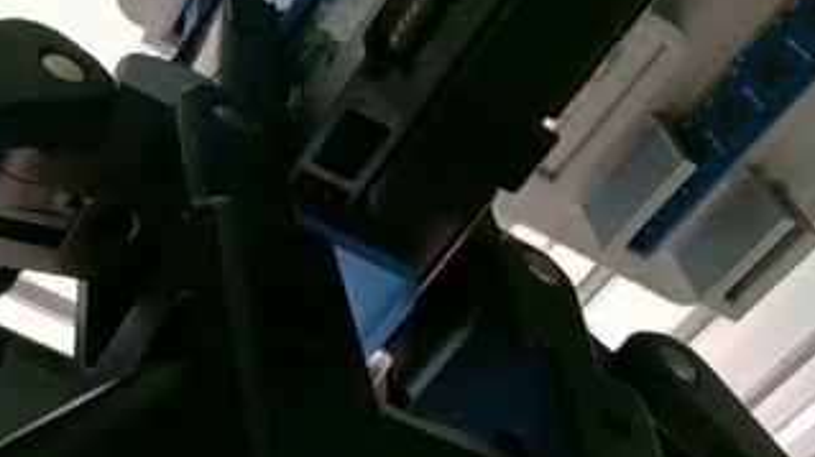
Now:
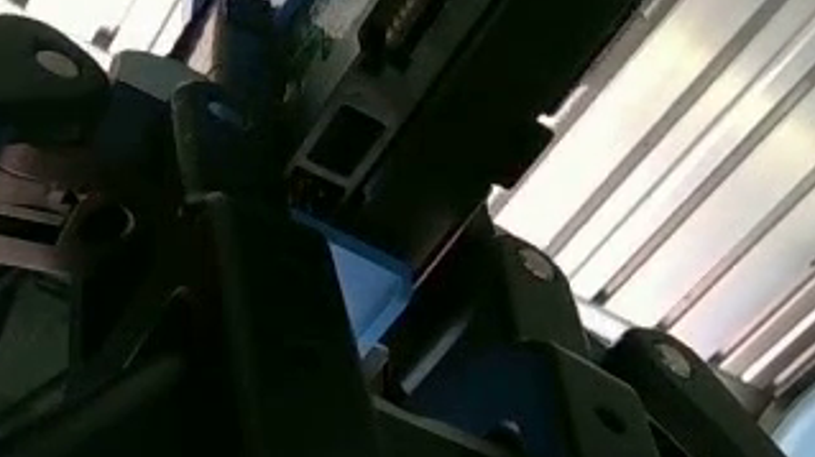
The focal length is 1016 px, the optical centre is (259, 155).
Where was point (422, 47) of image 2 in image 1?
moved
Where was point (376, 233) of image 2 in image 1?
moved
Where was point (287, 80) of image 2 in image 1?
moved
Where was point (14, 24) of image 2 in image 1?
on the gripper
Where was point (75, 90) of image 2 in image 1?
on the gripper
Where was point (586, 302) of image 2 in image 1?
out of view
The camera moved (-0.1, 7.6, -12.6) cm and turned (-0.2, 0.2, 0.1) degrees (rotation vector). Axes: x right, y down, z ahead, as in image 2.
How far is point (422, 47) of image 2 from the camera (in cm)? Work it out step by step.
In image 1: it moved, so can't triangulate
Estimated depth ≈ 11.5 cm
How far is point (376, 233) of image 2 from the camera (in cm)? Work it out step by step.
In image 1: it moved, so can't triangulate
Estimated depth ≈ 12.6 cm
